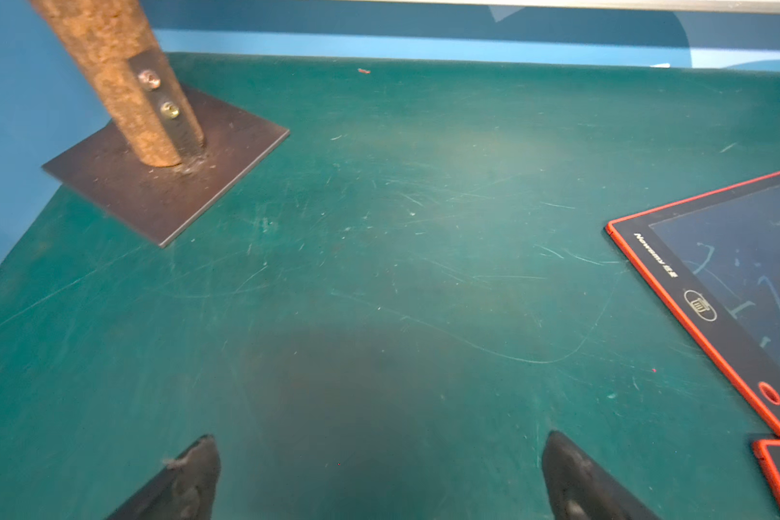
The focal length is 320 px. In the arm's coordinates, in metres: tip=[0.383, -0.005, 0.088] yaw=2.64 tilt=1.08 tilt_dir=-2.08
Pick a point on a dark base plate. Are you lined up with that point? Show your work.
Dark base plate: at (163, 176)
Going straight down, the gripper lands at: (381, 458)
Offset right in the picture: about -0.170 m
Offset up in the picture: about 0.178 m
Picture right, in the arm's axes = (cos(yaw), sin(yaw)) = (cos(2.64), sin(2.64)) = (-0.877, 0.481)
Picture up, in the arm's axes = (-sin(yaw), cos(yaw)) = (-0.481, -0.877)
Move = offset right * picture right + offset up * picture up = -0.170 * (-0.877, 0.481) + 0.178 * (-0.481, -0.877) = (0.063, -0.238) m
Target = tip + move = (0.383, -0.005) + (0.063, -0.238) = (0.446, -0.243) m
Length of the move = sqrt(0.063^2 + (-0.238)^2) = 0.246 m
Lined up (within 0.02 m)? 0.246 >= 0.02, so no
